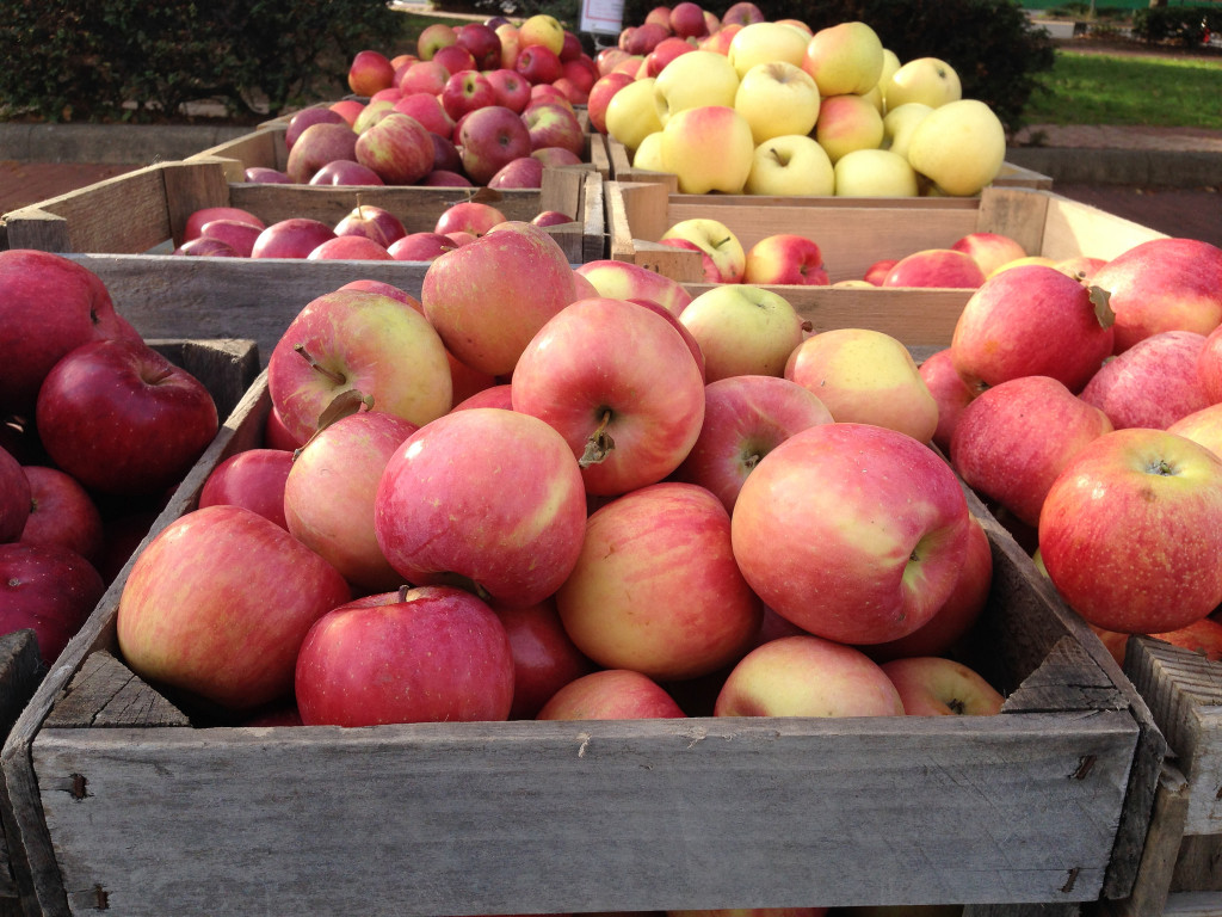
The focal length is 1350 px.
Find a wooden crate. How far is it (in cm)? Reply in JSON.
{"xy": [865, 245], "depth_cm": 102.1}
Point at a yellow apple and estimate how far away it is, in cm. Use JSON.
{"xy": [865, 380], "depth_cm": 55.3}
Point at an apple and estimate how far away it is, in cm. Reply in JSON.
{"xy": [851, 531], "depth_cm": 42.9}
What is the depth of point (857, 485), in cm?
43.3
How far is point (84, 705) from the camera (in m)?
0.40
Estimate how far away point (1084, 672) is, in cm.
42.1
